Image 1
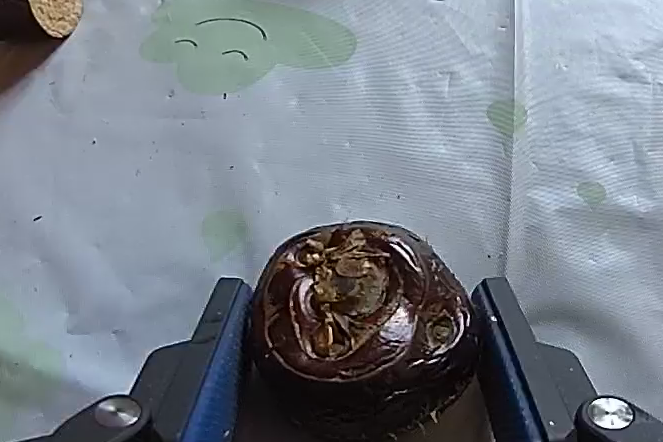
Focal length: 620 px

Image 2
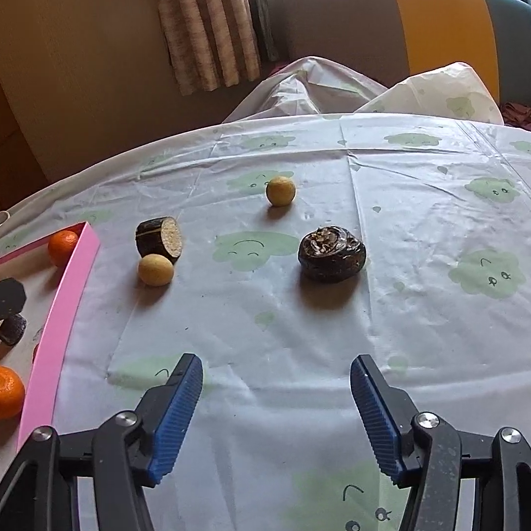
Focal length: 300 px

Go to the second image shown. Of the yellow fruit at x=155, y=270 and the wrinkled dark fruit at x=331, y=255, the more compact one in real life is the yellow fruit.
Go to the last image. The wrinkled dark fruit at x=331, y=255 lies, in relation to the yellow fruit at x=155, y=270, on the right side of it in the image.
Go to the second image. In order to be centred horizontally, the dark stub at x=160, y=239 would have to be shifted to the right.
